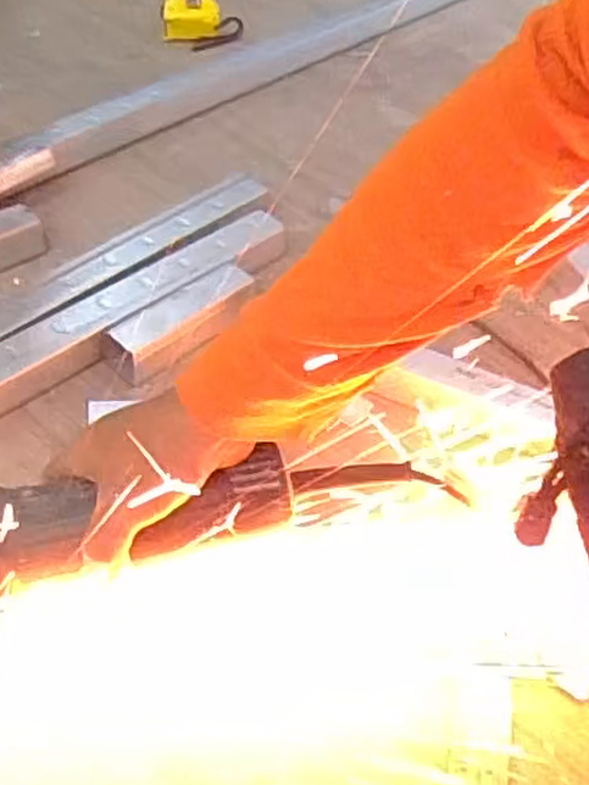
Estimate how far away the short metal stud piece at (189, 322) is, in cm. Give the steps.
Endpoints: (113, 361), (256, 271)
Physical size ~ 14.9 cm
Apparent size = sqrt((256 - 113)**2 + (361 - 271)**2) = 169 px
Focal length ~ 800 px
Depth = focal length * physical size / apparent size = 800 * 14.9 / 169 = 70.5 cm
